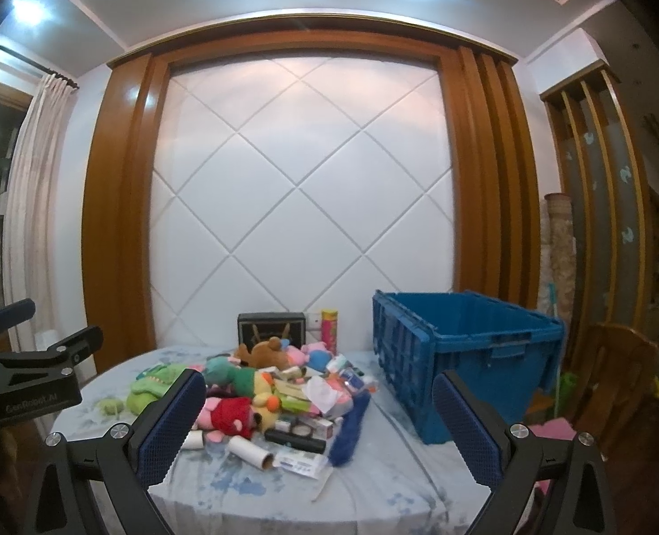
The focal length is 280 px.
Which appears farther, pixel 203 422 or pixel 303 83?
pixel 303 83

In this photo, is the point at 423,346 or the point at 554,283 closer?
the point at 423,346

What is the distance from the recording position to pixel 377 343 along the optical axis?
0.909m

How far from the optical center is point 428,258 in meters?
1.262

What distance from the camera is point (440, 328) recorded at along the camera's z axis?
1.066m

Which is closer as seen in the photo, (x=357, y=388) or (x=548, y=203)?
(x=357, y=388)

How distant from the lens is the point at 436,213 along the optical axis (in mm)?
1252

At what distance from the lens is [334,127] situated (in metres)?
1.206

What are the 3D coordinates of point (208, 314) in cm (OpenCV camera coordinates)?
(-58.5, 22.0, 122.9)

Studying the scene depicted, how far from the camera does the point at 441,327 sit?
1066 millimetres

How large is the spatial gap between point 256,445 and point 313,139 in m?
1.224

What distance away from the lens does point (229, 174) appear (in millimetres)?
1197

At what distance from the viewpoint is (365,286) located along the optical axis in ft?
4.121

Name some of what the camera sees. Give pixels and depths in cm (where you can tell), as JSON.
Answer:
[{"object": "open blue crate", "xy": [464, 357], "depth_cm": 49.6}, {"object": "brown bear", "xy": [265, 350], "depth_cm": 78.2}, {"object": "blue duster", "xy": [350, 428], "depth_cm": 59.0}, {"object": "wooden chair", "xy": [617, 374]}]

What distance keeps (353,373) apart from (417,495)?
18.80 inches

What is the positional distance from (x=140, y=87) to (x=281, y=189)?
1017 mm

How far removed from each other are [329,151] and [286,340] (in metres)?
0.861

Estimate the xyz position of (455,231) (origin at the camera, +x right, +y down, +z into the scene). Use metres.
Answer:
(0.605, -0.182, 1.224)
